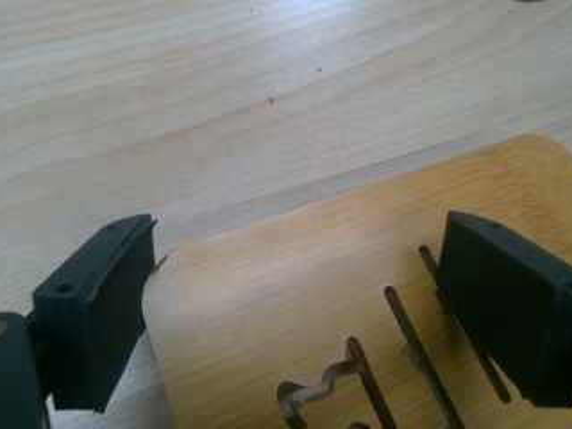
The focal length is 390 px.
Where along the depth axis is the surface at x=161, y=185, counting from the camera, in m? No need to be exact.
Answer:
0.13 meters.
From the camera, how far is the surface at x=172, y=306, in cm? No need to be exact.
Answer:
8 centimeters.
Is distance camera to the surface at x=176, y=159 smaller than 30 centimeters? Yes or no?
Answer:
Yes.
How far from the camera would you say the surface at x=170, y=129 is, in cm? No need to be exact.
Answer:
14 centimeters.
